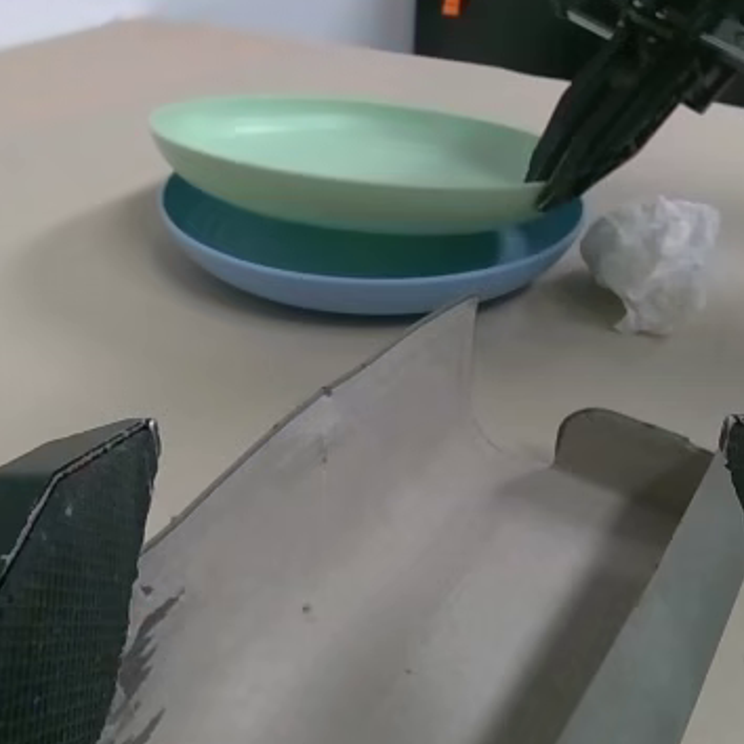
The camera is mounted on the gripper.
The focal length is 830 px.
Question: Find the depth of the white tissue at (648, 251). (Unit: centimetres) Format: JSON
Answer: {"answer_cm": 31}

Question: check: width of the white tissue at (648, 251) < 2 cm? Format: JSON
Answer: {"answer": false}

